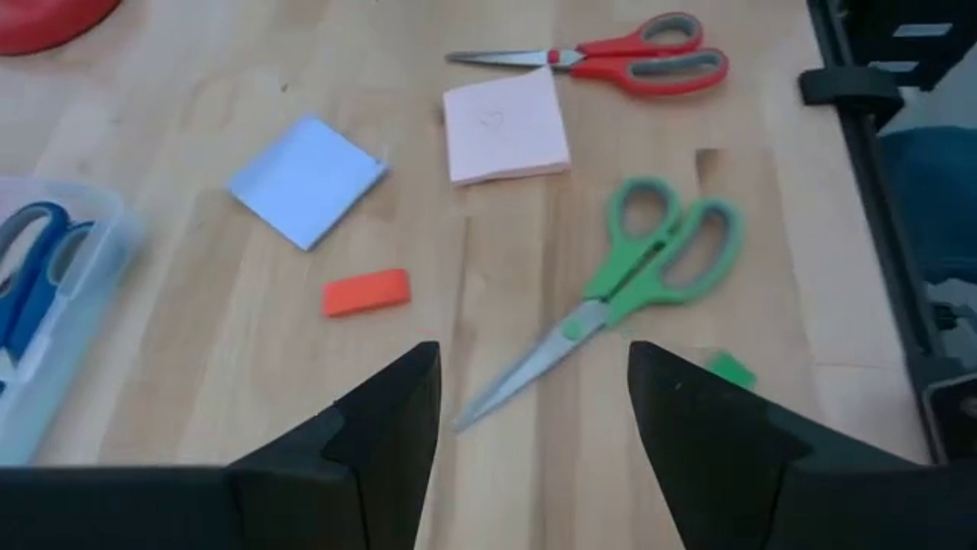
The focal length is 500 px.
**Which way would you flick the blue scissors near x=28, y=287, right or left from the camera's view, to widen its gap to the red eraser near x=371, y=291?
(A) right (B) left**
B

**If a sheet were pulled sideways across the picture so it covered the blue notepad near x=299, y=185 before the pink notepad near x=504, y=121, which side would it come from, left or right?
(A) left (B) right**
A

**To correct an aim that landed on the blue scissors near x=28, y=287 when the red eraser was the target, which way in the image should it move, right or left?
(A) right (B) left**
A

**Shifting the gripper to the camera's left: is that moving closer to the blue notepad near x=299, y=185?
(A) yes (B) no**
A

**From which side should air be blown at the red scissors near x=657, y=67 to move it toward the photo's middle, right or left?
(A) right (B) left**
A

**With y pointing up, when moving the mouse from the blue scissors near x=28, y=287 to the blue notepad near x=299, y=185, is the vertical offset negative or positive?
(A) negative (B) positive**
B

